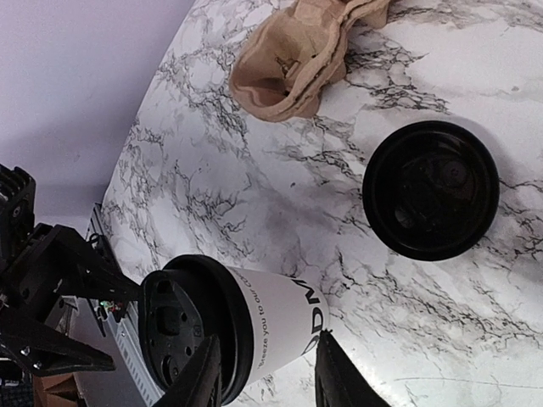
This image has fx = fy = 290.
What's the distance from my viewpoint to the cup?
approx. 5.6 inches
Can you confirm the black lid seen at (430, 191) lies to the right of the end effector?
yes
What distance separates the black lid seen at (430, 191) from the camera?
approx. 6.9 inches
